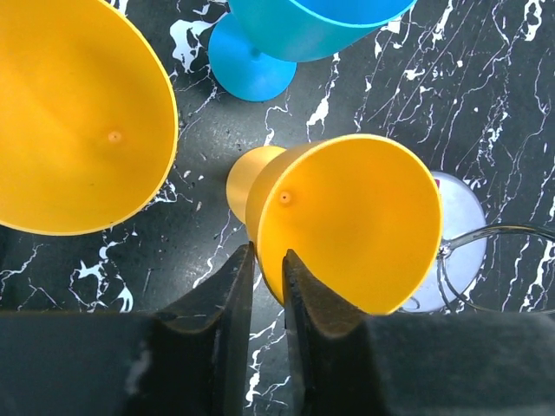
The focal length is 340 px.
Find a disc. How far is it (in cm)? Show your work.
Location: (251, 75)
Edges: (210, 38), (281, 92)
Span in the image = √((281 - 210)² + (92 - 38)²) = 89 px
Actual span ≈ 7.0 cm
Depth = focal length × actual span / span in the image = 340 × 7.0 / 89 = 26.7 cm
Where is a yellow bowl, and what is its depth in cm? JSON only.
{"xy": [89, 126], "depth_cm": 19.9}
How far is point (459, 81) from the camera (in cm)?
33.1
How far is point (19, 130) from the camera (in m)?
0.16
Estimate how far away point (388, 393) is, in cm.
2.9
